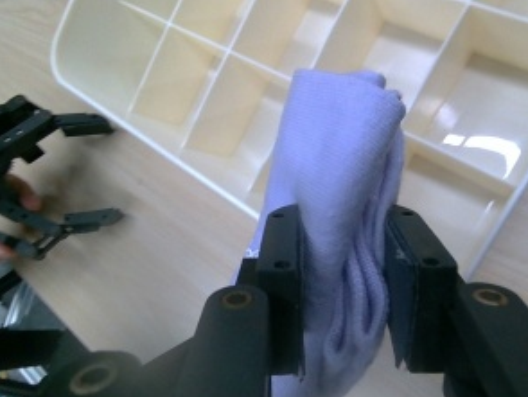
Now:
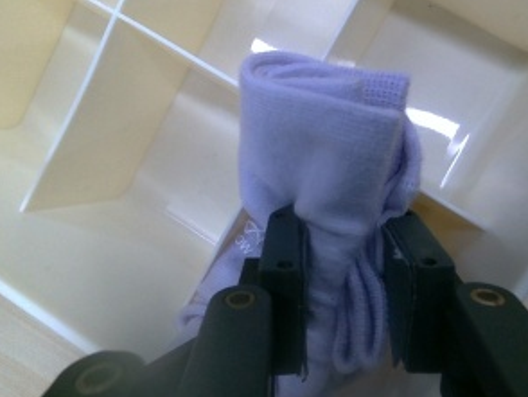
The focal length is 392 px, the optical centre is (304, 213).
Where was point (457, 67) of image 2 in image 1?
[515, 98]
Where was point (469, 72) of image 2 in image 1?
[524, 101]
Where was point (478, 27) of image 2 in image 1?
out of view
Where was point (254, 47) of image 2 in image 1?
hidden
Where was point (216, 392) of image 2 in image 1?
on the gripper
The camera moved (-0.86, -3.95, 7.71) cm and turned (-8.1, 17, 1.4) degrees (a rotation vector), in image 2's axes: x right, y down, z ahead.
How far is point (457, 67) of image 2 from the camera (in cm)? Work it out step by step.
Match in image 1: (515, 98)
Lens distortion: small
Corrected for the turn = (515, 98) rotated by (8.1, -17, -1.4) degrees = (386, 47)
Parallax in x = 386 - 457 = -71 px
Pixels from centre = 386 - 304 = 82 px
Depth = (focal length * move right - pixels from centre * move ahead) / parallax = (392 * (-0.86) - 82 * 7.71) / (-71) = (-337.12 - 632.22) / (-71) = -969.34 / (-71) = 13.7 cm
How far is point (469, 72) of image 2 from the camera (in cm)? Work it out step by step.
Match in image 1: (524, 101)
Lens distortion: small
Corrected for the turn = (524, 101) rotated by (8.1, -17, -1.4) degrees = (393, 50)
Parallax in x = 393 - 469 = -76 px
Pixels from centre = 393 - 304 = 89 px
Depth = (focal length * move right - pixels from centre * move ahead) / parallax = (392 * (-0.86) - 89 * 7.71) / (-76) = (-337.12 - 686.19) / (-76) = -1023.31 / (-76) = 13.5 cm
